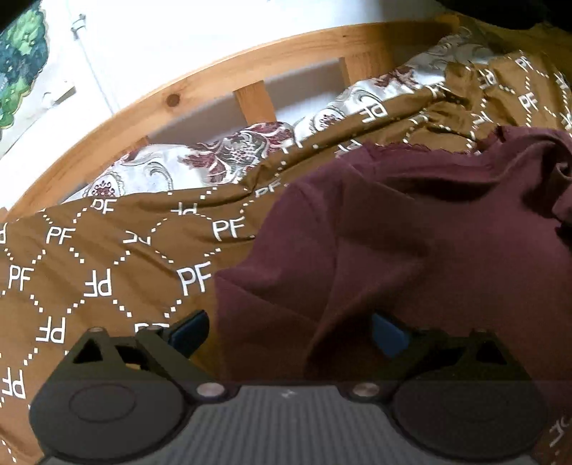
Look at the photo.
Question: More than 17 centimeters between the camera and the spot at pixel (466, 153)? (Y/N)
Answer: Y.

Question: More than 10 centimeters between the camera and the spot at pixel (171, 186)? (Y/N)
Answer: Y.

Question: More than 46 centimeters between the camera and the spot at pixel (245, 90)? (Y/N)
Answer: N.

